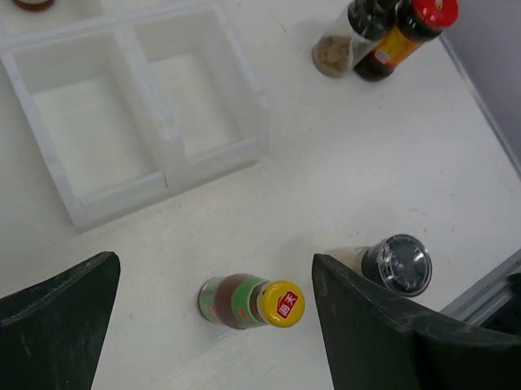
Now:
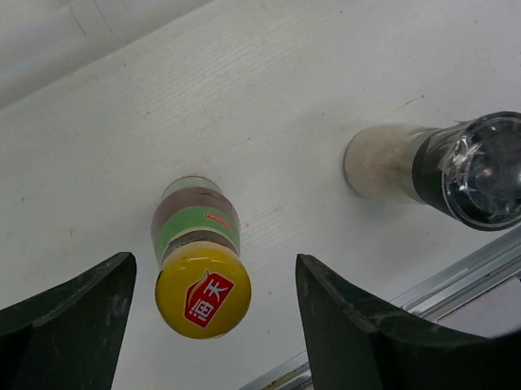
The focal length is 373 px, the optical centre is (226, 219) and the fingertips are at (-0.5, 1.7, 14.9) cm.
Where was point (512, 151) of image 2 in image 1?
[410, 254]
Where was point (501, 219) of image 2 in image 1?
[412, 290]
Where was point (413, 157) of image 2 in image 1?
[361, 261]
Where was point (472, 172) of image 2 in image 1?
[393, 267]
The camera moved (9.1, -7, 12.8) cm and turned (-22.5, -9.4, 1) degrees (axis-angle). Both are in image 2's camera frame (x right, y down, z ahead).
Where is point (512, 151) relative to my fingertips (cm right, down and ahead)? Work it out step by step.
Match in image 1: (410, 254)
Lens distortion: small
Corrected for the turn = (410, 254) rotated by (22.5, 9.4, -1) degrees = (505, 95)
Parallax in y = 95 - 151 = -56 px
Pixels from centre = 95 - 219 = -124 px
Depth = (focal length · move down - pixels from centre · move ahead) / parallax = (373 · (-7) - (-124) · 12.8) / (-56) = (-2611 - (-1587.2)) / (-56) = -1023.8 / (-56) = 18.3 cm
Right of the camera = (x - centre x) · depth / focal length = (512 - 226) · 18.3 / 373 = 14.0 cm
Down from the camera = (y - centre y) · depth / focal length = (151 - 219) · 18.3 / 373 = -3.3 cm
From the fingertips = (right, down, depth) - fingertips = (14.0, -3.3, 18.3) - (-0.5, 1.7, 14.9) = (14.5, -5.0, 3.4) cm
Between the fingers? no
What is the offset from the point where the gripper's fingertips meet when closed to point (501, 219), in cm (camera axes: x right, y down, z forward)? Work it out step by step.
Match in image 1: (412, 290)
Lens distortion: small
Corrected for the turn = (412, 290) rotated by (22.5, 9.4, -1) degrees = (498, 137)
Parallax in y = 137 - 219 = -82 px
Pixels from centre = 137 - 219 = -82 px
Depth = (focal length · move down - pixels from centre · move ahead) / parallax = (373 · (-7) - (-82) · 12.8) / (-82) = (-2611 - (-1049.6)) / (-82) = -1561.4 / (-82) = 19.0 cm
Right of the camera ≈ 14.2 cm
Down from the camera ≈ 0.0 cm
From the fingertips = (right, down, depth) - fingertips = (14.2, 0.0, 19.0) - (-0.5, 1.7, 14.9) = (14.7, -1.7, 4.1) cm
Between the fingers? no
